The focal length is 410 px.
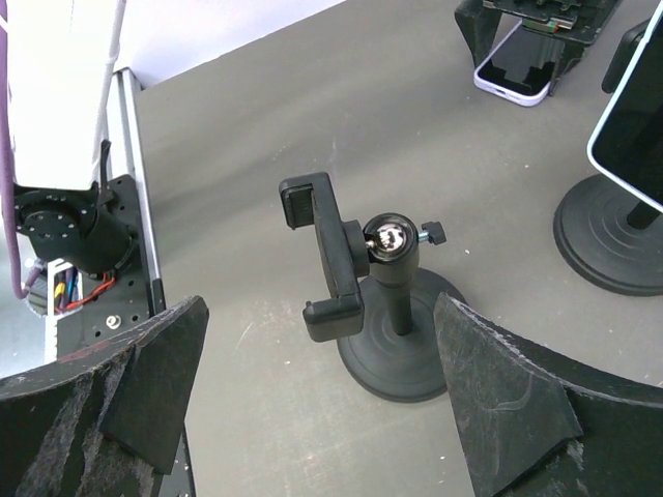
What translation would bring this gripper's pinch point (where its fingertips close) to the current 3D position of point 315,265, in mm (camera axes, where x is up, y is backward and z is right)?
(7, -237, -11)

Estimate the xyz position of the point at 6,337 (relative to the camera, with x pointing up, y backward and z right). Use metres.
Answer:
(-0.089, -0.422, -0.341)

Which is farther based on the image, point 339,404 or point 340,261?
point 339,404

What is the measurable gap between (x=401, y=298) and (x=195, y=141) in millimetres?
362

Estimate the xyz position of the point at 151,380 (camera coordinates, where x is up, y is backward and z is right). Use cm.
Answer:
(-3.2, -10.2, -4.5)

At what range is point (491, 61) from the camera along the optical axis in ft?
1.42

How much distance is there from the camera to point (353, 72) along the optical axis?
48.7cm

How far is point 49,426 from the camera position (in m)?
0.06

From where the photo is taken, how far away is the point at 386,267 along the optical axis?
0.621 ft

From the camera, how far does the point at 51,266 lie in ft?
1.48

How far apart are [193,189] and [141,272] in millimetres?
110

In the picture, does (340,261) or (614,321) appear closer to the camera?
(340,261)

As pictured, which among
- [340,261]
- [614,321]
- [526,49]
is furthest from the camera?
[526,49]

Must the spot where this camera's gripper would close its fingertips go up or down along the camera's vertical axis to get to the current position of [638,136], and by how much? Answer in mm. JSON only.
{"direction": "up", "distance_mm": 83}

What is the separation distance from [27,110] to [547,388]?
33.0 cm

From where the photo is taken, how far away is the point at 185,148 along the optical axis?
49.1 cm

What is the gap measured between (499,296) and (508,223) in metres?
0.07

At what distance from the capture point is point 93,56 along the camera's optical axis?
252 millimetres

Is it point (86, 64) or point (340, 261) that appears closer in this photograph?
point (340, 261)

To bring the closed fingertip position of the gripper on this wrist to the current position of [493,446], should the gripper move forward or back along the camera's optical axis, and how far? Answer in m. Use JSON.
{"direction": "back", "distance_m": 0.051}

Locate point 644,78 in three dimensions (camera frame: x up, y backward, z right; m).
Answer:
(0.085, -0.197, 0.154)

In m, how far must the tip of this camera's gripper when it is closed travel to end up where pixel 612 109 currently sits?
0.20

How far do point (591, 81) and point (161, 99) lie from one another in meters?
0.51

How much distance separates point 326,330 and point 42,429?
111mm

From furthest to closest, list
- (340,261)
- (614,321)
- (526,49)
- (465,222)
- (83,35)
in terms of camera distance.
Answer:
1. (526,49)
2. (465,222)
3. (614,321)
4. (83,35)
5. (340,261)

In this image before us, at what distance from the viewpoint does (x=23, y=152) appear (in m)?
0.29

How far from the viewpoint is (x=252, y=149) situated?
0.47 metres
